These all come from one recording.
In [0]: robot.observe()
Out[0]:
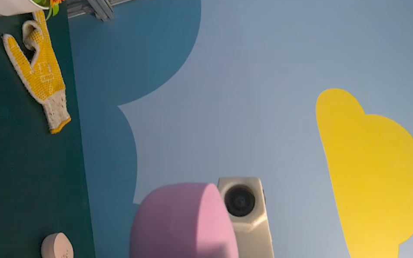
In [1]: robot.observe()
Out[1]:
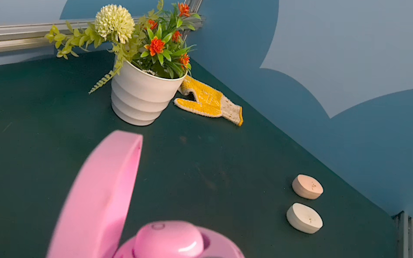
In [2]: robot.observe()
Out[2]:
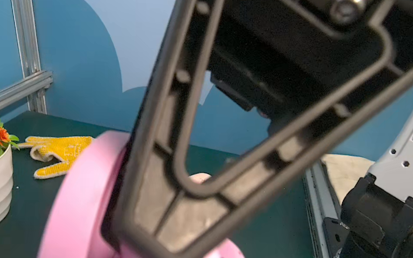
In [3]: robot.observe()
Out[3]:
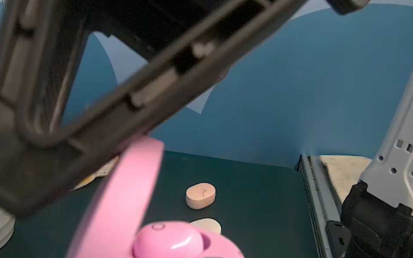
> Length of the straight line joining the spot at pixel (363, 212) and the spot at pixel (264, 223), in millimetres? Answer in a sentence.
I get 193 mm.
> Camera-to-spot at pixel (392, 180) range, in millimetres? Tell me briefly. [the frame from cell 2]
Somewhere near 383 mm.
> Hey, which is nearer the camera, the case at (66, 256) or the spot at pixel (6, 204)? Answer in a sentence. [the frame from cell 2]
The case at (66, 256) is in front.
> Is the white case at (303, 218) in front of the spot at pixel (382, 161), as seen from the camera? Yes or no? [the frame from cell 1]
Yes
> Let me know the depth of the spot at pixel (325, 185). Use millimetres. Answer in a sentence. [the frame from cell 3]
It's roughly 649 mm from the lens.
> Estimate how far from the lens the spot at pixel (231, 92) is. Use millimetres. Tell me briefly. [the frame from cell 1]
Approximately 815 mm.
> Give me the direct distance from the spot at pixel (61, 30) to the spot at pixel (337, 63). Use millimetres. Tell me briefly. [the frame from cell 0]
Roughly 598 mm.
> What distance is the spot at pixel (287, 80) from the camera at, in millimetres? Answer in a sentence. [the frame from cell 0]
The spot at pixel (287, 80) sits about 653 mm away.
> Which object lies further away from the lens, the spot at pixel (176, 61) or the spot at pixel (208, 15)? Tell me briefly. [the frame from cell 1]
Farther: the spot at pixel (208, 15)
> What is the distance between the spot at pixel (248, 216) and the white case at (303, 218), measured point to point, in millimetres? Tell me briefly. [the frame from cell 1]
About 99 mm, straight-line.
